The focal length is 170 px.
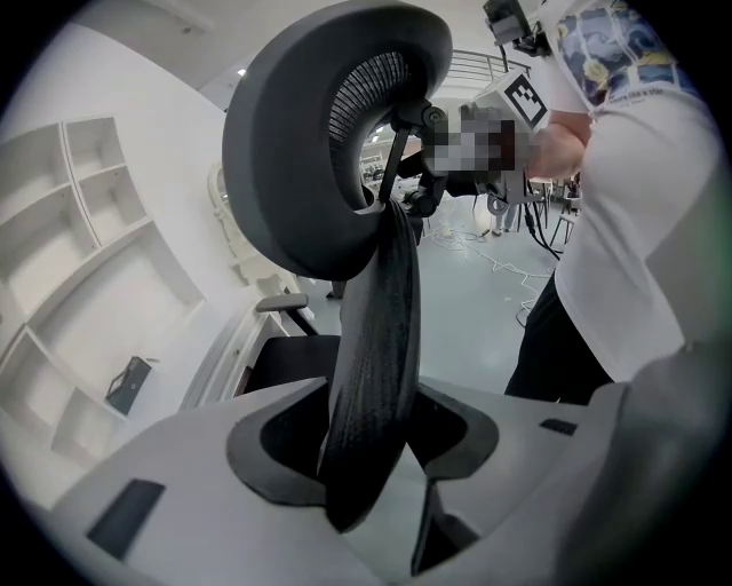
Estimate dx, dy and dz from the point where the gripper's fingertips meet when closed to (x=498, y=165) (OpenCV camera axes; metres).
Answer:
(0.160, -0.213, 0.045)

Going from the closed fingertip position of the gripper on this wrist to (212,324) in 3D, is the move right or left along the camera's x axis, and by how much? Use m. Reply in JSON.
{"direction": "left", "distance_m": 0.605}

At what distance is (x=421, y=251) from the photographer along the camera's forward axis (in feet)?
6.820

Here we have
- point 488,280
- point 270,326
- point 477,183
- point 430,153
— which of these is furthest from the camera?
point 488,280

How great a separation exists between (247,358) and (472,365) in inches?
47.57

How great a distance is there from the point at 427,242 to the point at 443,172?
2255mm

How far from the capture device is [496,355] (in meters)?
0.914

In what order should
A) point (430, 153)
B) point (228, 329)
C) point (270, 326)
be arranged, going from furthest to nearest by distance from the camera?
point (270, 326) → point (228, 329) → point (430, 153)

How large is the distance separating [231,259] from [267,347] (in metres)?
0.976

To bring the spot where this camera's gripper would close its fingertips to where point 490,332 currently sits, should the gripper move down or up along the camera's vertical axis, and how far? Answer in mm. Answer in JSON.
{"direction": "down", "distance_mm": 231}

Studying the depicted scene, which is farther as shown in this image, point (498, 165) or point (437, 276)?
point (437, 276)

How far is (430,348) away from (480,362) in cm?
34.0

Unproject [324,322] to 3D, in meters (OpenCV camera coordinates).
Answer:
(-0.362, 0.273, 1.527)

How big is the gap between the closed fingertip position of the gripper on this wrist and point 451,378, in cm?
107.0

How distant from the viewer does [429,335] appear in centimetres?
118.0

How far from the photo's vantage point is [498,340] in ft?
3.205

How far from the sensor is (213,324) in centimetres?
54.4

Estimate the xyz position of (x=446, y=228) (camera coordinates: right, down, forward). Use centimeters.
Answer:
(123.6, -95.9, 235.6)

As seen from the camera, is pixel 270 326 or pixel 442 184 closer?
pixel 442 184

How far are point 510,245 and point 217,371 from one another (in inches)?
106.86

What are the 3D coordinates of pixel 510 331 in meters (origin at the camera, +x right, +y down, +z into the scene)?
(1.034, 0.277, 0.988)

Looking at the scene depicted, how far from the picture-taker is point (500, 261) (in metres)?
1.528

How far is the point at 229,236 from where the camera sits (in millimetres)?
1201

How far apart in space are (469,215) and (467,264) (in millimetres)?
1526

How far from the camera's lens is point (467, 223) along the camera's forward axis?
2.313m

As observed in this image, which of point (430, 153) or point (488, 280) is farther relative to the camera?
point (488, 280)

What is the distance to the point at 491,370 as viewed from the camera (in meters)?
0.863
